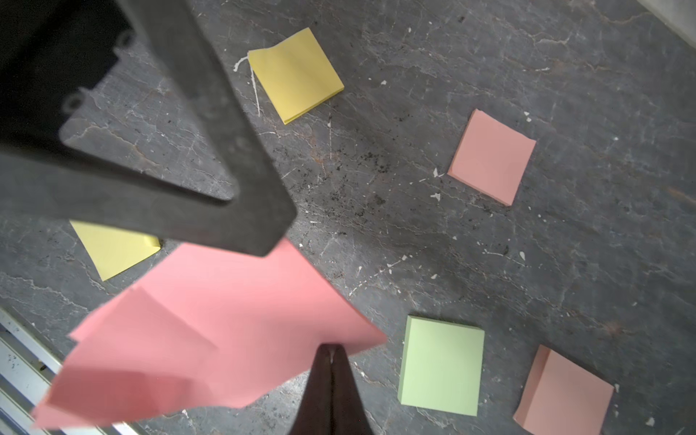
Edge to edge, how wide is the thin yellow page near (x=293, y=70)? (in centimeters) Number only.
7.6
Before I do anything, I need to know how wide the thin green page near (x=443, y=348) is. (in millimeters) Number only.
82
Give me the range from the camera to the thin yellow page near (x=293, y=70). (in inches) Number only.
10.5
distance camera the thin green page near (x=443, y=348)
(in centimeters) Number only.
24.6
